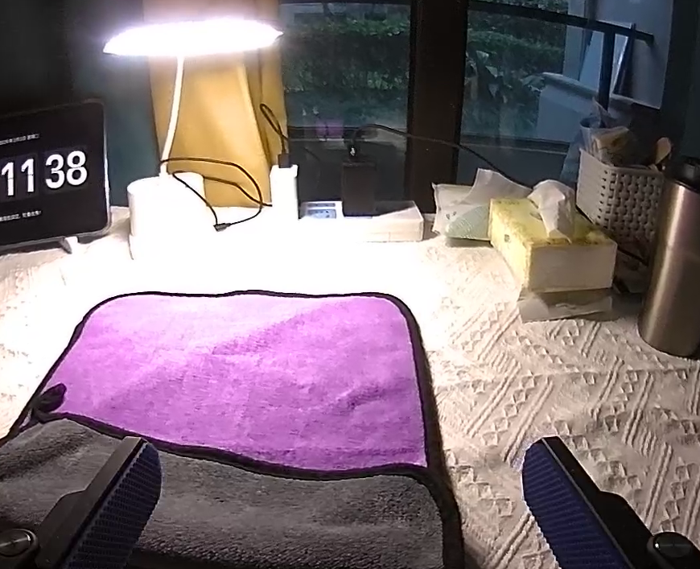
the desk lamp @ x=192, y=35 depth value:
367 millimeters
camera distance difference pixel x=197, y=55 vs the microfiber towel @ x=257, y=388:
153 millimeters
farthest of pixel x=257, y=103 and the white knitted tablecloth @ x=627, y=419:
pixel x=257, y=103
pixel x=20, y=121 distance to camera:
528 millimeters
depth to pixel x=327, y=292:
475 millimeters
Euclidean the white knitted tablecloth @ x=627, y=419–the microfiber towel @ x=257, y=388:
272 millimeters
distance between pixel x=197, y=55 and the desk lamp @ x=192, y=35:
149 millimeters
closer to viewer pixel x=652, y=32 vs pixel x=498, y=61:
pixel x=652, y=32
